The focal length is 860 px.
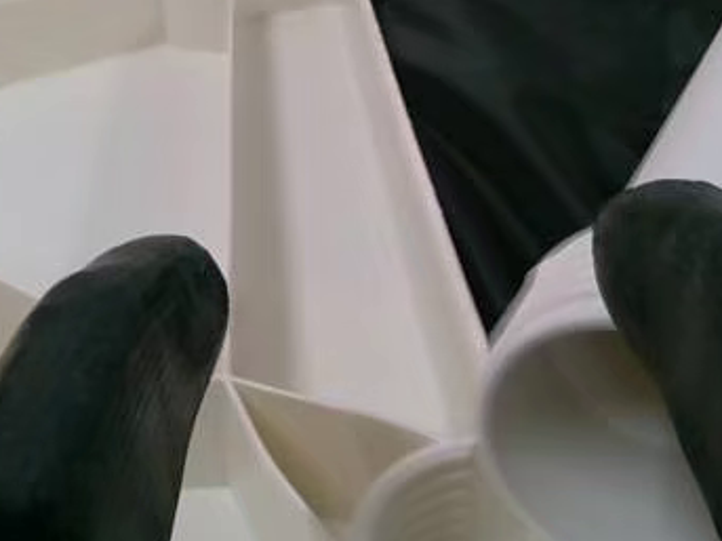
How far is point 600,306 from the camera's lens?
0.103 meters

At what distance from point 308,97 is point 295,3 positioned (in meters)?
0.079

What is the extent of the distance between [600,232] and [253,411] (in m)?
0.076

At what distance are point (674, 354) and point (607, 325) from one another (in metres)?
0.018

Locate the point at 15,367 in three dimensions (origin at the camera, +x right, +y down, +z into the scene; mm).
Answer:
(-27, 8, 68)

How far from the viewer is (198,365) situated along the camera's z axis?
94 millimetres

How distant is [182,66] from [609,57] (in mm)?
187

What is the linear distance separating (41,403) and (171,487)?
0.083 feet

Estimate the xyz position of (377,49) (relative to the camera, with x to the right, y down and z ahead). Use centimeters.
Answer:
(0.6, -7.8, 29.5)

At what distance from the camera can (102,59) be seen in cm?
33.2

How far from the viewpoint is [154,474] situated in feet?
0.257

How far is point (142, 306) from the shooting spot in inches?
3.06

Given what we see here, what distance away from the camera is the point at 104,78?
0.321 m

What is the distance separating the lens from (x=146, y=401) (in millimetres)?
75

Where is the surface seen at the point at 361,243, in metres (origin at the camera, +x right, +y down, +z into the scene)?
(0.000, -0.008, 0.231)

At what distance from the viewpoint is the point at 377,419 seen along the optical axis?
0.479 feet

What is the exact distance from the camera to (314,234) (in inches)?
9.21
